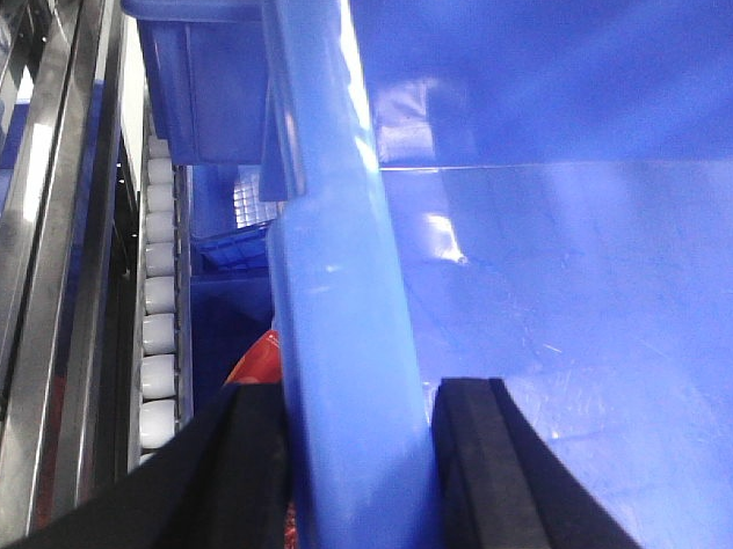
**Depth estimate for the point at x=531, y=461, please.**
8.3 cm

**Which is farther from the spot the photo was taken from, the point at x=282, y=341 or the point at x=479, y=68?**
the point at x=479, y=68

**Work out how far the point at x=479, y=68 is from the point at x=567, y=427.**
18.0 cm

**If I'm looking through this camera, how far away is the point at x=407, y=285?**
31.0 cm

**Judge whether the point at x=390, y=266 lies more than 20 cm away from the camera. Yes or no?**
no

